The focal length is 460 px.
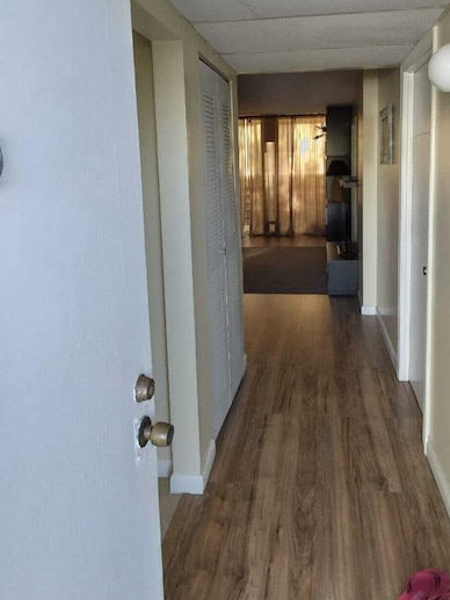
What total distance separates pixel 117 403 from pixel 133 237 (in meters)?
0.33

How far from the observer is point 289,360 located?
3.60m

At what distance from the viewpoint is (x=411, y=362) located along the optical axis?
301cm

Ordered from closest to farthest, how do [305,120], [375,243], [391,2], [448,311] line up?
[391,2], [448,311], [375,243], [305,120]

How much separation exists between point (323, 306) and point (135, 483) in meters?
4.02

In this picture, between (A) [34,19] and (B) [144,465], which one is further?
(B) [144,465]

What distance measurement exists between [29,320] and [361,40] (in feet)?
6.91

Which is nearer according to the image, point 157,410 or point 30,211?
point 30,211

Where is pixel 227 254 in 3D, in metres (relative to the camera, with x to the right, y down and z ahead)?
(0.02, -0.29, 2.76)

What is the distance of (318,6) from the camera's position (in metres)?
1.54

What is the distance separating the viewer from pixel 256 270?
21.8 feet

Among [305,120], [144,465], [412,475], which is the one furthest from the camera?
[305,120]

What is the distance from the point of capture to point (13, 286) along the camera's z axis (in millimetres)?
641

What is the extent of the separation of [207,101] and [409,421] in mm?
2115

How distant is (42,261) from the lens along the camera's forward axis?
69cm

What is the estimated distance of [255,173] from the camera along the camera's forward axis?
915 cm

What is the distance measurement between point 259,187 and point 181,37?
7.67m

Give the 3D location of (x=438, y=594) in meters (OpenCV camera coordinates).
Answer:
(0.73, 0.97, 1.65)

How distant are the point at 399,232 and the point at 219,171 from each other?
1288mm

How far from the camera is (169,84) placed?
5.94 feet

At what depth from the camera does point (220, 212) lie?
254 centimetres

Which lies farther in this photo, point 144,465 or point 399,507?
point 399,507

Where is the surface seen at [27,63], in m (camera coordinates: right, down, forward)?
(-0.27, -0.33, 0.62)
